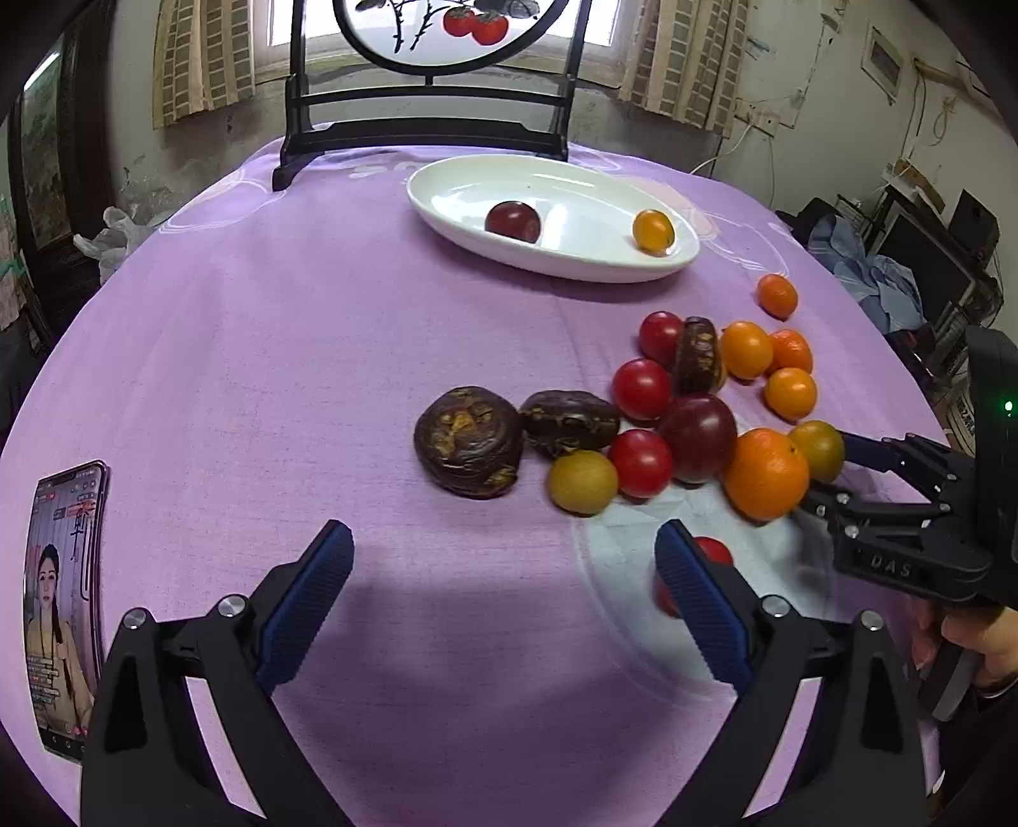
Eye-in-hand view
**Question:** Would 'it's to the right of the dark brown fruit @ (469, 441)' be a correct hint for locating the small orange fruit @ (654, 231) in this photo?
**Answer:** yes

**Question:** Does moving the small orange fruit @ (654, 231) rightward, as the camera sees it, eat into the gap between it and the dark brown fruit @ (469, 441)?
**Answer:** no

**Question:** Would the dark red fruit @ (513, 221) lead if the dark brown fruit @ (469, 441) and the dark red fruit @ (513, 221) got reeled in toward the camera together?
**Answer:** no

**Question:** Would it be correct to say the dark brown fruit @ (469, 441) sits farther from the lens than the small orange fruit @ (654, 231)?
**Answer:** no

